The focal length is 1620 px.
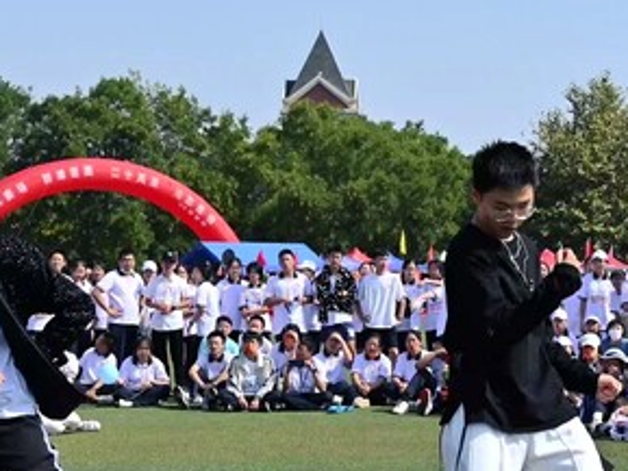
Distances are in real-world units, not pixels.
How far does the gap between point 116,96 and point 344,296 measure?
45132 mm

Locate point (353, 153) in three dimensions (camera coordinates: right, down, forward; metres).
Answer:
(1.65, -3.47, 68.56)

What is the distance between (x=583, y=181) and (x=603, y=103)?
13.1 ft

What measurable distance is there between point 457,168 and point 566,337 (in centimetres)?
5158

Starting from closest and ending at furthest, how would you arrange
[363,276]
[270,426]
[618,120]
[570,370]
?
[570,370]
[270,426]
[363,276]
[618,120]

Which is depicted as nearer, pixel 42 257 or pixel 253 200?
pixel 42 257

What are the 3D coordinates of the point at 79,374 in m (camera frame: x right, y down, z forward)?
(-3.10, 1.84, 21.60)

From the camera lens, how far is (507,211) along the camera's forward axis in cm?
577

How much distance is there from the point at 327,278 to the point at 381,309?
1.19 metres

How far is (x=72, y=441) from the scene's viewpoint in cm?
1595

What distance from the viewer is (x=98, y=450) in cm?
1507

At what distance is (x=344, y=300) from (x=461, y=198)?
48.0 metres

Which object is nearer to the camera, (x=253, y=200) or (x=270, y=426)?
(x=270, y=426)

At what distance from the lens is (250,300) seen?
2274 cm

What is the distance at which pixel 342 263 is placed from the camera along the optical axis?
2441 centimetres

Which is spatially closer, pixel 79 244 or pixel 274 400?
pixel 274 400

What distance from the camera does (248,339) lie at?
20.9 metres

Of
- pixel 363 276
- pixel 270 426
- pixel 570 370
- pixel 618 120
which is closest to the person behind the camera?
pixel 570 370

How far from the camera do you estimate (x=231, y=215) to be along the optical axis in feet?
226

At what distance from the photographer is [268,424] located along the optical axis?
18185mm

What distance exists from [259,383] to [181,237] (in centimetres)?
4661

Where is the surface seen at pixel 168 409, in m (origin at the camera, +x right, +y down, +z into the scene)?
(-1.86, 2.22, 20.80)

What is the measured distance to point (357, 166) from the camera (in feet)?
225
